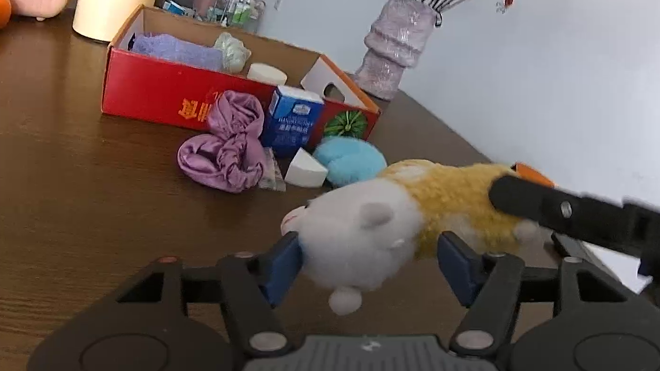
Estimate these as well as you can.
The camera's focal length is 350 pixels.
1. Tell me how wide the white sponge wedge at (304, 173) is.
41 mm
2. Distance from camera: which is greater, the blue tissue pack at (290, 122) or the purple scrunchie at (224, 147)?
The blue tissue pack
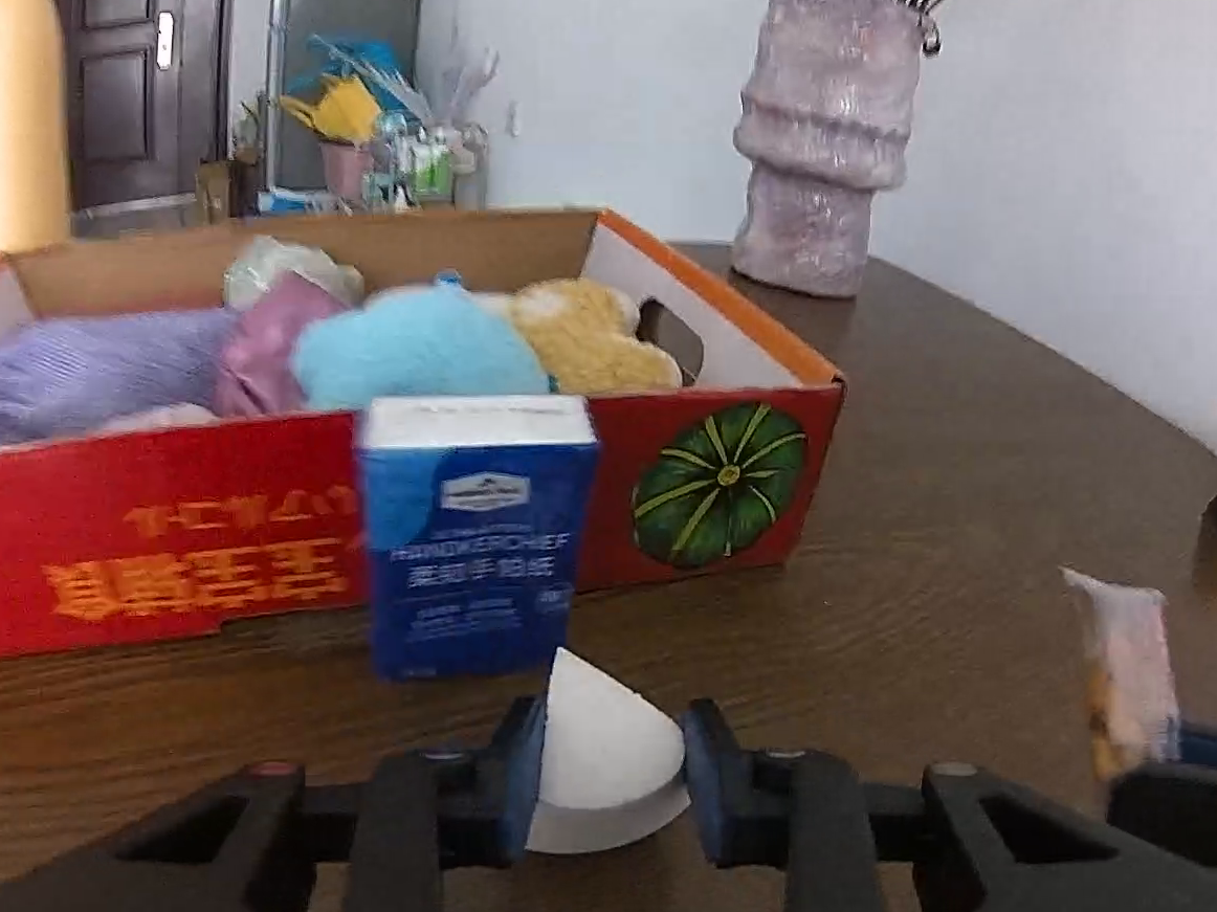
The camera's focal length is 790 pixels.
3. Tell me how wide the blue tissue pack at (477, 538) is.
52 mm
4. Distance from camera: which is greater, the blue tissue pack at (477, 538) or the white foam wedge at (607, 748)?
The blue tissue pack
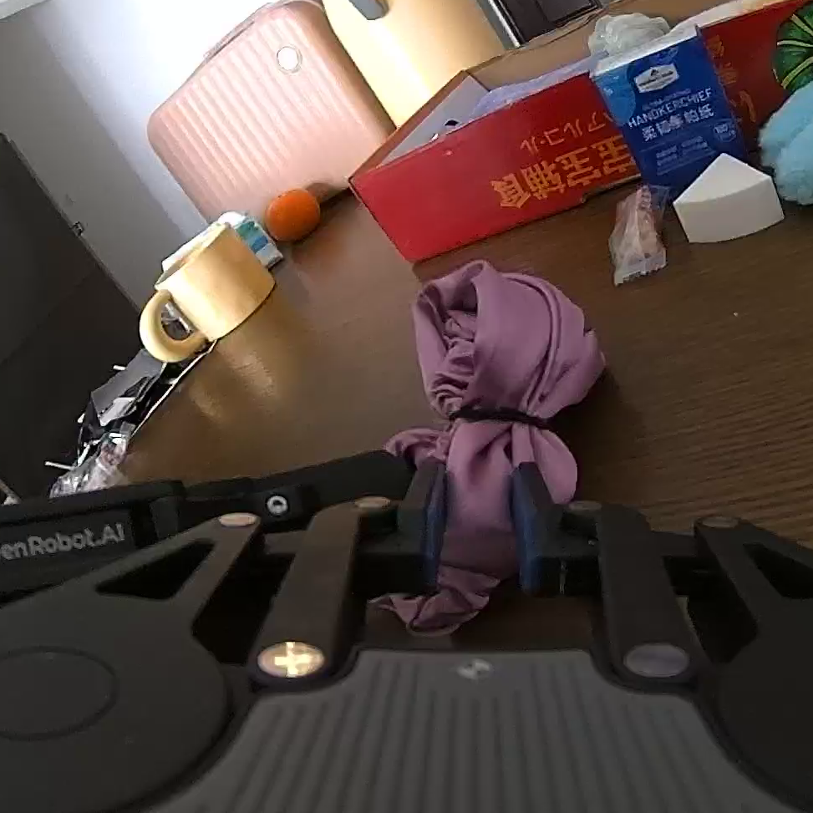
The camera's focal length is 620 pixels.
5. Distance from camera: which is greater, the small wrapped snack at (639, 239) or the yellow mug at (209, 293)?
The yellow mug
